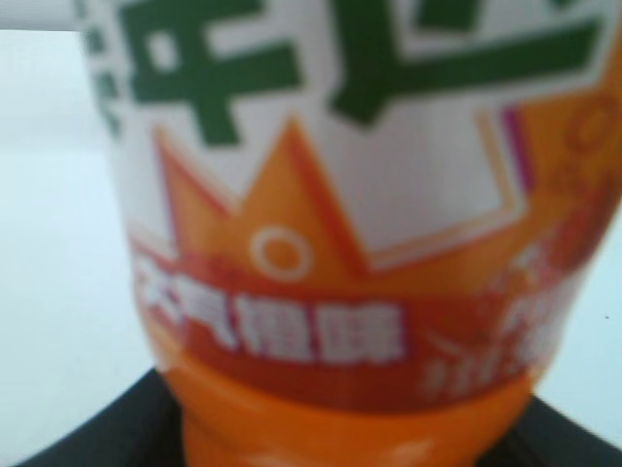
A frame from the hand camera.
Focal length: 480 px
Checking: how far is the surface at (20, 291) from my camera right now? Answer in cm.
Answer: Somewhere near 18.9 cm.
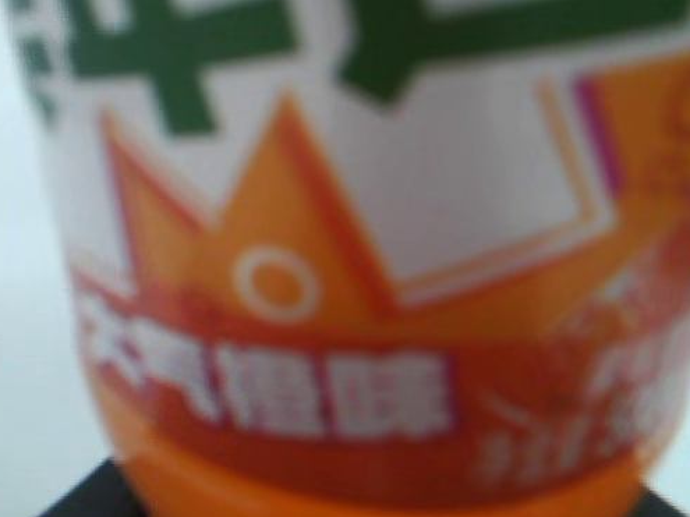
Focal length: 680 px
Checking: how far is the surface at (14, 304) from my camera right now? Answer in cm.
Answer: Somewhere near 21.4 cm.
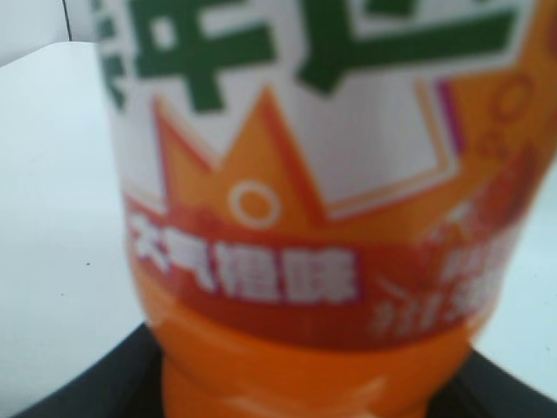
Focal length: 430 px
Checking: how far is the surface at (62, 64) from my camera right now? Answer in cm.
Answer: Somewhere near 43.1 cm.
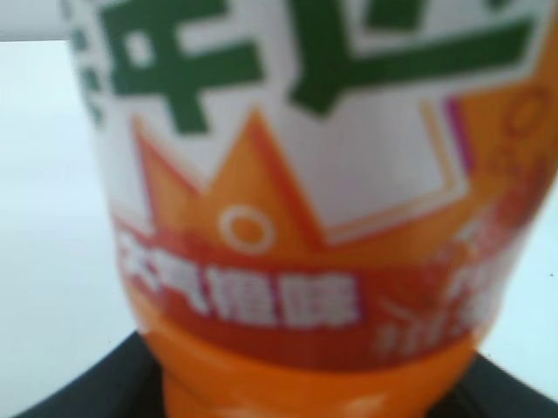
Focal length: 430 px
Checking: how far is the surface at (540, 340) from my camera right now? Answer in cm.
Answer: Somewhere near 16.4 cm.
